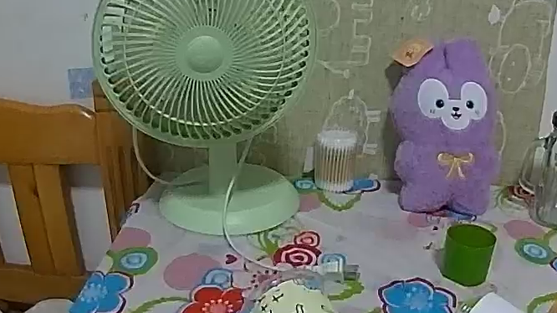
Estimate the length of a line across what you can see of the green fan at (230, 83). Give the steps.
Real size ≈ 20.2 cm
Edge pixels: (100, 83), (303, 83)
Size in pixels = 303 - 100 = 203 px
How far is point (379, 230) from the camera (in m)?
0.593
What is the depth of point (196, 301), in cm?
46.3
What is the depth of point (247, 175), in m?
0.674
